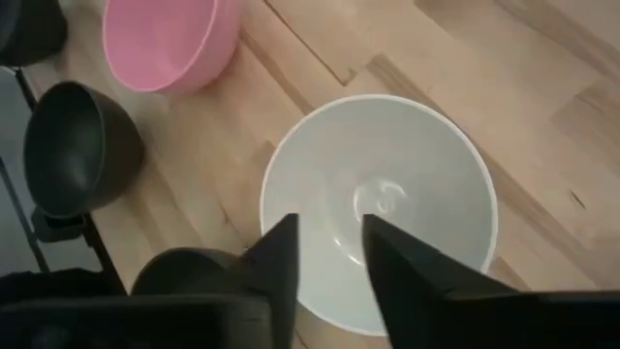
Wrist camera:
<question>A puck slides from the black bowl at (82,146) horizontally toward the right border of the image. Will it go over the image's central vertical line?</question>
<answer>yes</answer>
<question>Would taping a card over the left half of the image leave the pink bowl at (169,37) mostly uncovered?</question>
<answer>no</answer>
